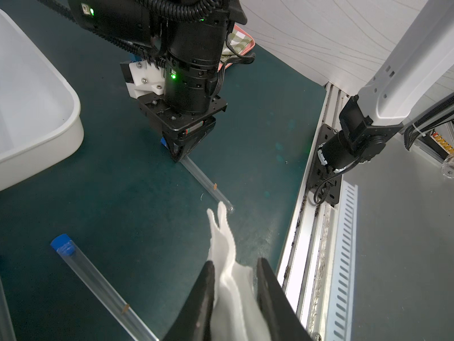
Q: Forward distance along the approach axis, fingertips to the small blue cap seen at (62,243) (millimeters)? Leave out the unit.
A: 89
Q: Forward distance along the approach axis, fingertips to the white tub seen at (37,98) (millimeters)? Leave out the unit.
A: 231
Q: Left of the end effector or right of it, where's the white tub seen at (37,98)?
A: left
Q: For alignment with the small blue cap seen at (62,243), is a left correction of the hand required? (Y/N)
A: Y
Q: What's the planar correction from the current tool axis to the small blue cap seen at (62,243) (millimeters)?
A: 192 to the left, then 80 down
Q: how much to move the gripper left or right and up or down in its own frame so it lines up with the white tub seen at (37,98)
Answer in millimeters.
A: 294 to the left, then 41 up
